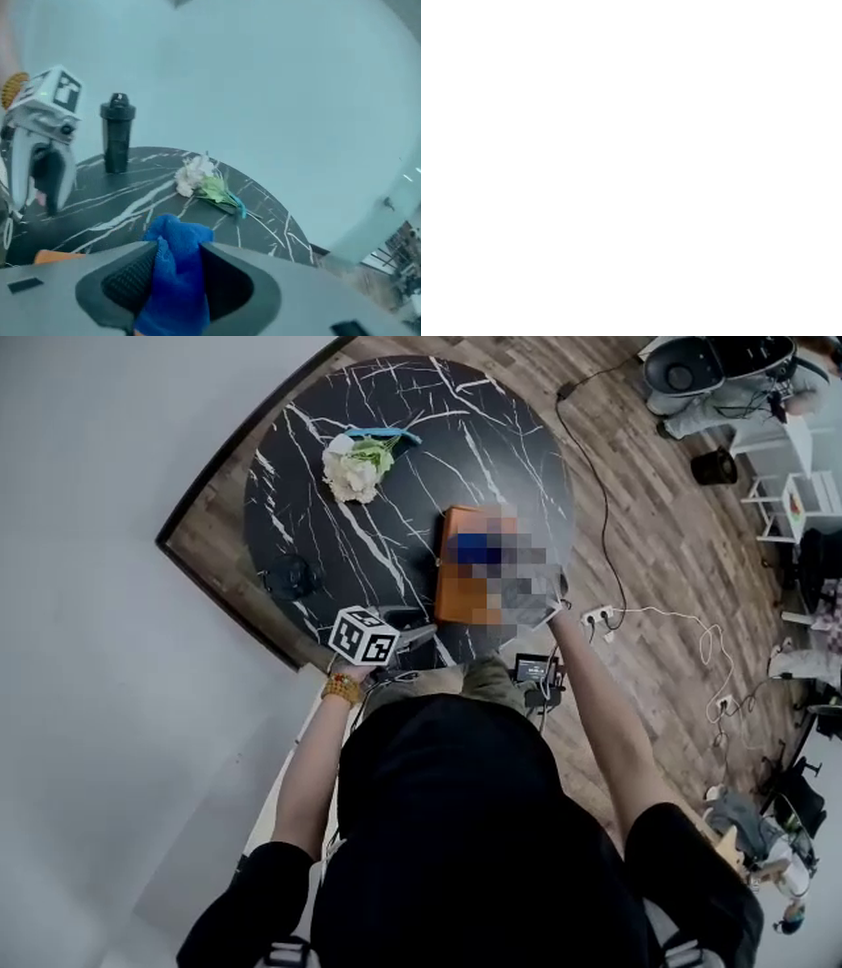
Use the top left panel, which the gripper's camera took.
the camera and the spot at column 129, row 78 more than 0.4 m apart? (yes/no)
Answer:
Yes.
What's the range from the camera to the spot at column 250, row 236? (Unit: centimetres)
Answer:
Approx. 34.2 cm.
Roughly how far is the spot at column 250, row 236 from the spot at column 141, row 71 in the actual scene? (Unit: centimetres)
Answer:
Approx. 105.7 cm.
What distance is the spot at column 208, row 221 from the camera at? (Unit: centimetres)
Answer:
Approx. 32.9 cm.
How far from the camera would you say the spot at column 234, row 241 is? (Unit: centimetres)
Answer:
Approx. 30.6 cm.
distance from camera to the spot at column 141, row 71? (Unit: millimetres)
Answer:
Approx. 725 mm.
